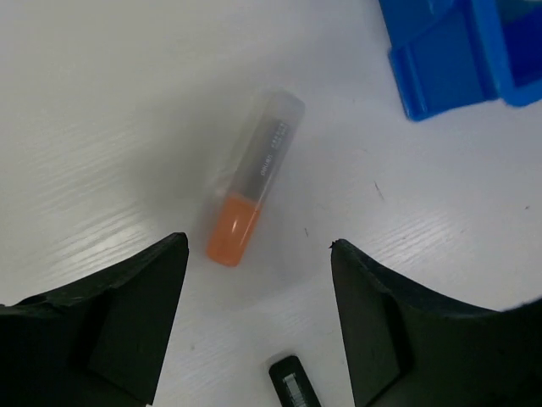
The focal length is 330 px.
Looking at this photo, is the surface at x=59, y=348 farther from the camera than the surface at x=455, y=49? -> No
Quick one: depth of the surface at x=217, y=254? Answer in a sentence. -> The camera is 21.3 cm from the surface at x=217, y=254.
checking depth order, the surface at x=227, y=386 or the surface at x=123, y=136 nearer the camera? Tell me briefly. -> The surface at x=123, y=136, it seems.
The surface at x=123, y=136 from the surface at x=455, y=49, distance? Answer in a sentence. -> It's about 20.1 cm.
does the surface at x=198, y=259 exceed 10 cm in distance from the camera -> Yes
